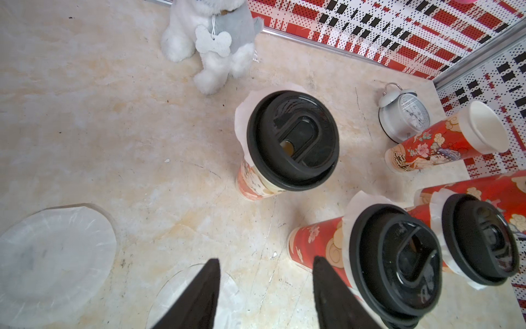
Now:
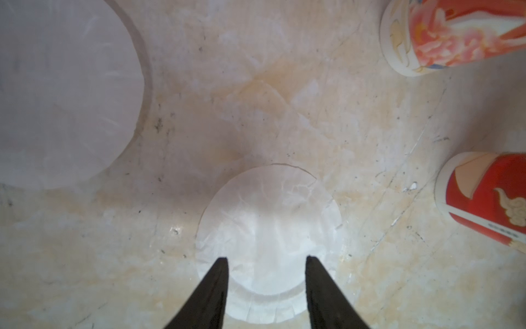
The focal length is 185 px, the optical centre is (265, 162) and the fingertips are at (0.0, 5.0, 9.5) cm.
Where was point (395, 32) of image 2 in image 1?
[239, 188]
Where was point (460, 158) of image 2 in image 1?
[295, 231]
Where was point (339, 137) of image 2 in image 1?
[226, 240]
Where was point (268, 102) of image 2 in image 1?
[184, 233]
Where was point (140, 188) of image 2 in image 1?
[110, 305]
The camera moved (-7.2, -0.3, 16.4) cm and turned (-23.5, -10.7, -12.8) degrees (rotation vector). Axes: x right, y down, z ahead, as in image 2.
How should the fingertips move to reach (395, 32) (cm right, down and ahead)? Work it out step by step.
Same point in image 1: (239, 188)
Lens distortion: small
Without the rotation = (239, 188) rotated by (23.5, 10.7, 12.8) degrees = (277, 109)
Shift in x = 277 - 395 = -118 px
Pixels from centre = 277 - 265 = 12 px
Depth = (focal length · move right - pixels from centre · move ahead) / shift = (185 · (-7.2) - 12 · 16.4) / (-118) = (-1332 - 196.8) / (-118) = -1528.8 / (-118) = 13.0 cm
Right of the camera ≈ 9.1 cm
Down from the camera ≈ -8.6 cm
From the fingertips = (right, down, depth) - fingertips = (9.1, -8.6, 13.0) - (0.0, 5.0, 9.5) = (9.1, -13.6, 3.5) cm
Between the fingers? no
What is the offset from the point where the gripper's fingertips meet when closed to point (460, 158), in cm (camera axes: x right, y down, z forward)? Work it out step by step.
Same point in image 1: (295, 231)
Lens distortion: small
Without the rotation = (295, 231) rotated by (23.5, 10.7, 12.8) degrees = (321, 162)
Shift in x = 321 - 460 = -139 px
Pixels from centre = 321 - 265 = 56 px
Depth = (focal length · move right - pixels from centre · move ahead) / shift = (185 · (-7.2) - 56 · 16.4) / (-139) = (-1332 - 918.4) / (-139) = -2250.4 / (-139) = 16.2 cm
Right of the camera = (x - centre x) · depth / focal length = (460 - 265) · 16.2 / 185 = 17.1 cm
Down from the camera = (y - centre y) · depth / focal length = (158 - 162) · 16.2 / 185 = -0.4 cm
From the fingertips = (right, down, depth) - fingertips = (17.1, -0.4, 16.2) - (0.0, 5.0, 9.5) = (17.1, -5.4, 6.7) cm
Between the fingers? no
